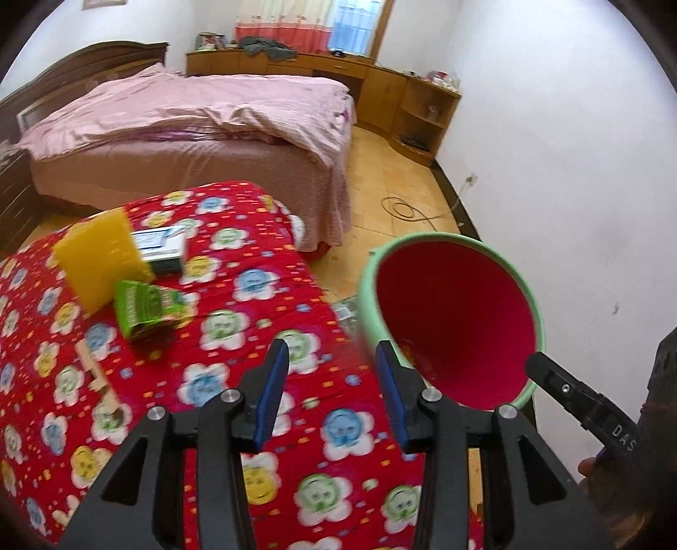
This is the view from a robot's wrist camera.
Question: In terms of distance to the camera, which is greater: the spot at pixel (218, 455) or the spot at pixel (428, 92)?
Answer: the spot at pixel (428, 92)

Question: please estimate depth for the spot at pixel (165, 325)
Use inches.
Answer: 7.0 inches

Question: The spot at pixel (306, 301) vs the spot at pixel (440, 390), which is nearer the lens?
Answer: the spot at pixel (306, 301)

Question: How much distance separates the camera from the spot at pixel (440, 235) in inches?
Answer: 12.6 inches

Question: how far away is the spot at pixel (326, 282) from the camera in this shot
Use inches.
Answer: 39.6 inches

